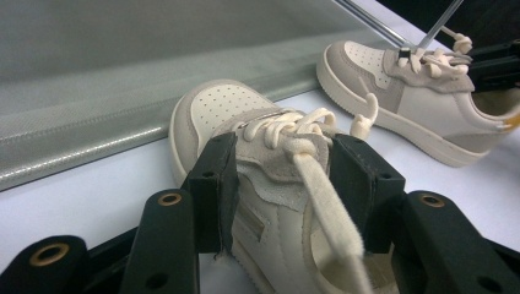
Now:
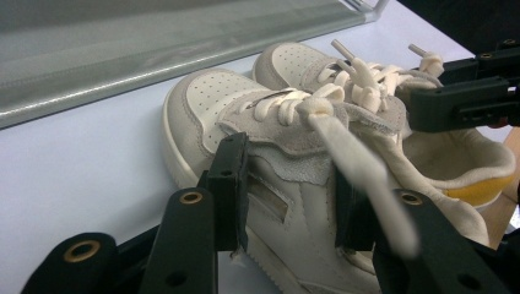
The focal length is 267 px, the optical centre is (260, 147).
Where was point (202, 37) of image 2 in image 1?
[276, 70]
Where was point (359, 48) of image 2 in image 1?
hidden
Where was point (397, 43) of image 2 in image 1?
hidden
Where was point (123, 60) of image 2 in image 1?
hidden
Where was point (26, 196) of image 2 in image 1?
hidden
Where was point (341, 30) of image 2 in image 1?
hidden
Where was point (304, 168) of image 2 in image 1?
moved
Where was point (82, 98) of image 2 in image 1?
hidden
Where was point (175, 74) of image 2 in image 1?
hidden
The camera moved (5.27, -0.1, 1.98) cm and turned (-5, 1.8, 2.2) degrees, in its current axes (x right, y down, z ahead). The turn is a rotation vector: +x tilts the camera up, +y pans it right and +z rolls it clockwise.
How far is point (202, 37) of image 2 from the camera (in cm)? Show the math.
Same point in image 1: (276, 70)
Lens distortion: small
Without the rotation = (276, 70) rotated by (5, -1.8, -2.2) degrees = (264, 44)
Shift in x = 264 - 202 = 62 px
Pixels from centre = 264 - 260 = 4 px
Depth = (focal length × move right - pixels from centre × move ahead) / shift = (267 × 5.27 - 4 × 1.98) / 62 = (1407.09 - 7.92) / 62 = 1399.17 / 62 = 22.6 cm
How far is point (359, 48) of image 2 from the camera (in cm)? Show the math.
Same point in image 1: hidden, so can't triangulate
Depth ≈ 28.8 cm
